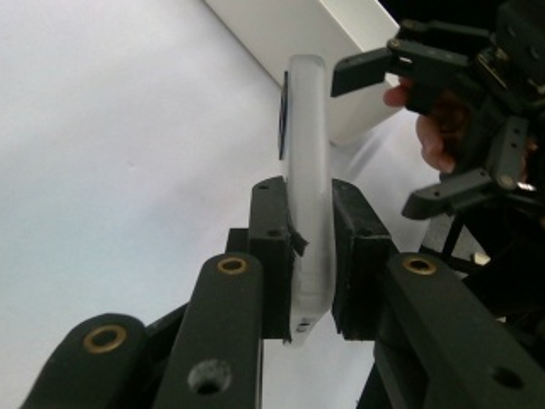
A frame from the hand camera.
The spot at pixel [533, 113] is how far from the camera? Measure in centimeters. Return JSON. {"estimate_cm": 20.3}
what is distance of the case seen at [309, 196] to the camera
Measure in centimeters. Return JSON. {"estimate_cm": 9.3}
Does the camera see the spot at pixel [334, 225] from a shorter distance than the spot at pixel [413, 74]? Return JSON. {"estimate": true}
